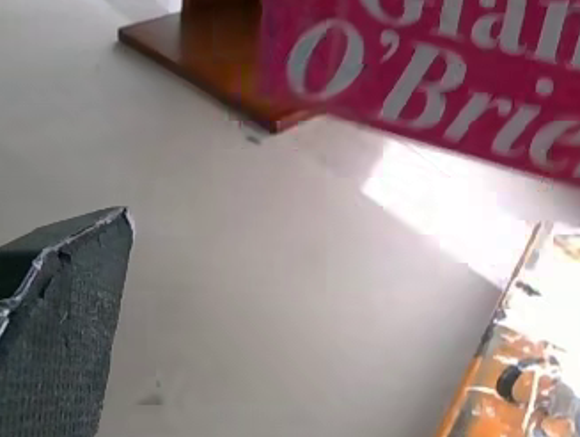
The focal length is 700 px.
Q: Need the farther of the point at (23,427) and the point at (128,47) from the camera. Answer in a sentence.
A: It's the point at (128,47).
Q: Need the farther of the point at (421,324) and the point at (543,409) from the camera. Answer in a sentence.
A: It's the point at (421,324).
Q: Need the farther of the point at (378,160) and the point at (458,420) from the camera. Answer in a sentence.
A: It's the point at (378,160).
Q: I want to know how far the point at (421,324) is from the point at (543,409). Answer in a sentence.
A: The distance is about 0.085 metres.
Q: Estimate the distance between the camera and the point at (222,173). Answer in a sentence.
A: It's about 0.407 metres away.
